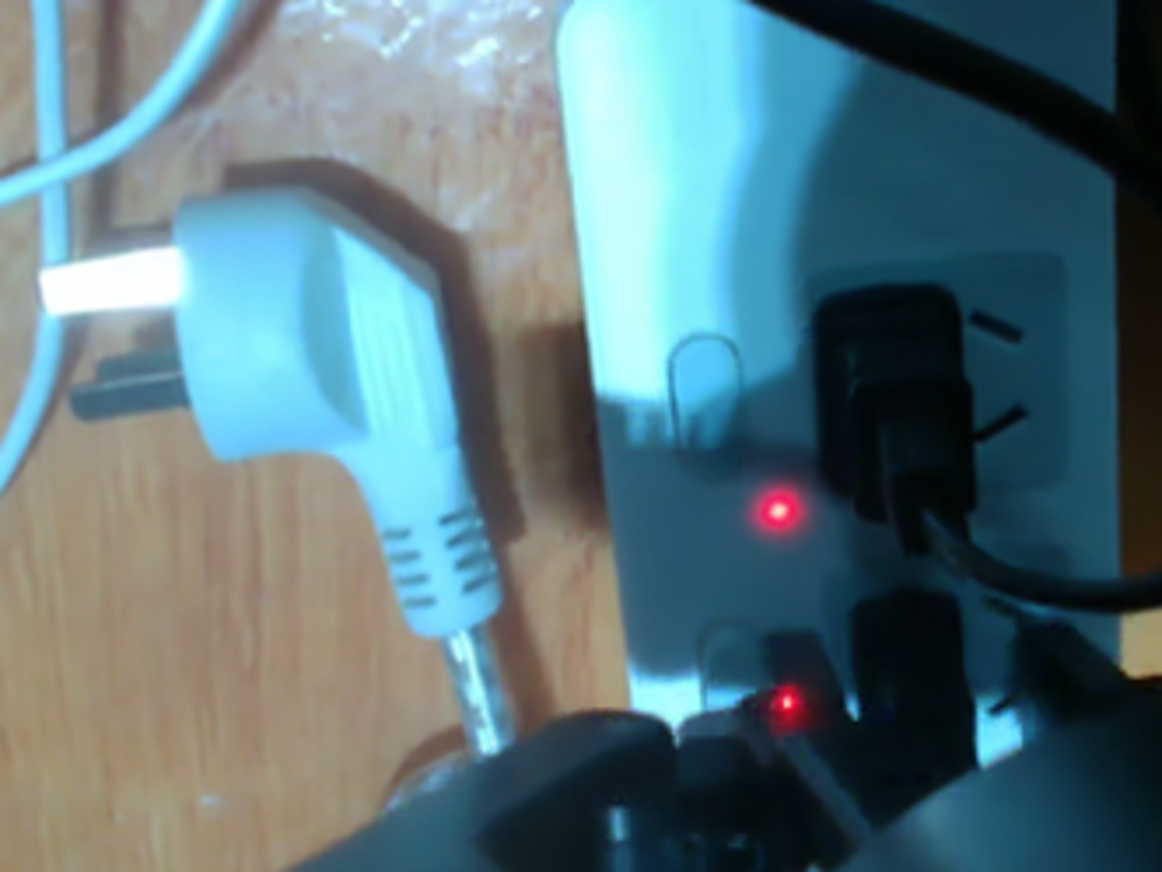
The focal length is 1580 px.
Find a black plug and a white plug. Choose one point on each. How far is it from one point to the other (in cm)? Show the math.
Black plug: pixel (890, 330), depth ≈ 19.8 cm
White plug: pixel (306, 372), depth ≈ 20.5 cm
Gap in the image plane ≈ 7.5 cm
Depth gap = 20.5 - 19.8 = 0.7 cm
Total distance = sqrt(gap in the image plane^2 + depth gap^2) = sqrt(7.5^2 + 0.7^2) = 7.5 cm
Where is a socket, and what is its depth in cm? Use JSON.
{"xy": [789, 176], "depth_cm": 20.0}
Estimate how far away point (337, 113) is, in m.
0.227
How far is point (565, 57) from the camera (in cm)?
19.6
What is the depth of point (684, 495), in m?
0.213
